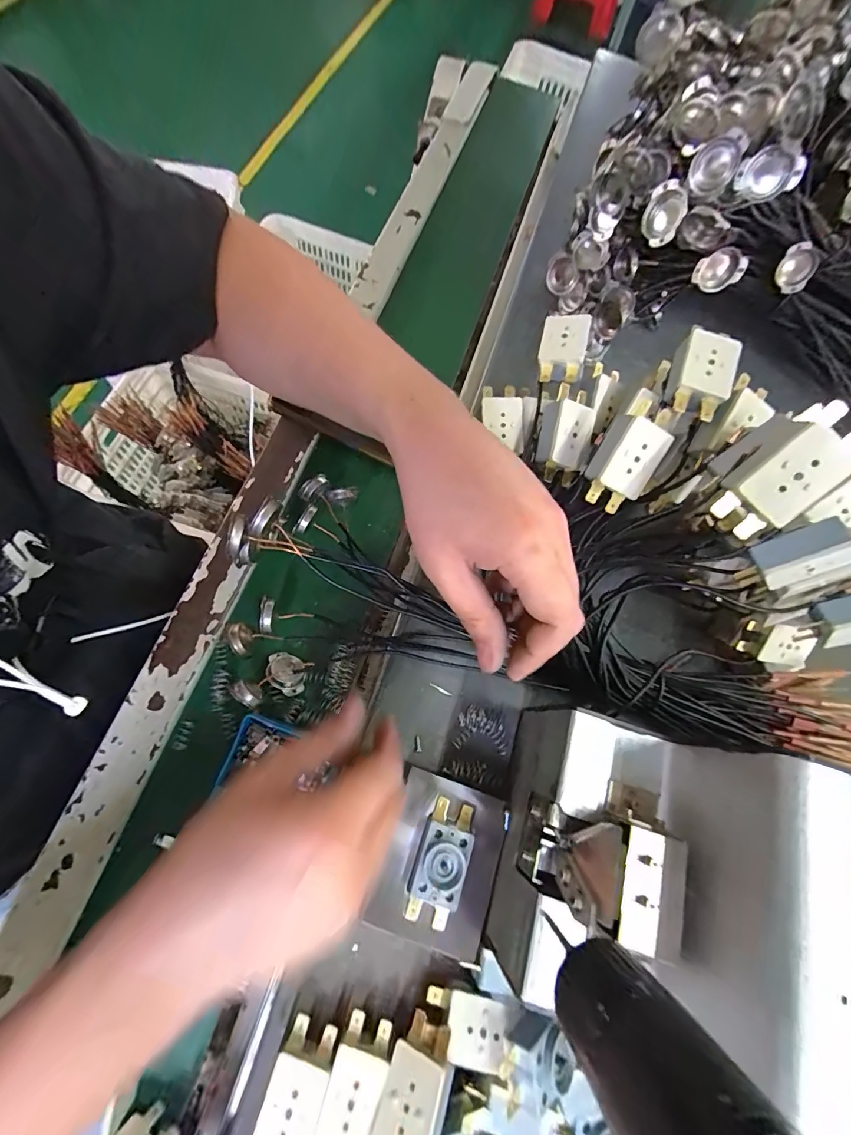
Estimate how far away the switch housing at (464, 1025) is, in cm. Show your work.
Opposite edges: (410, 1027), (504, 1054)
Physical span ≈ 5.1 cm
Apparent span = √((504 − 410)² + (1054 − 1027)²) = 98 px
Focal length ≈ 420 px
Distance from the camera = focal length × physical span ÷ apparent span = 420 × 5.1 ÷ 98 = 21.9 cm
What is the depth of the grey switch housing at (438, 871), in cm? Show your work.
Opposite edges: (471, 804), (432, 929)
Physical span ≈ 7.3 cm
Apparent span = √((471 − 432)² + (929 − 804)²) = 131 px
Distance from the camera = focal length × physical span ÷ apparent span = 420 × 7.3 ÷ 131 = 23.4 cm
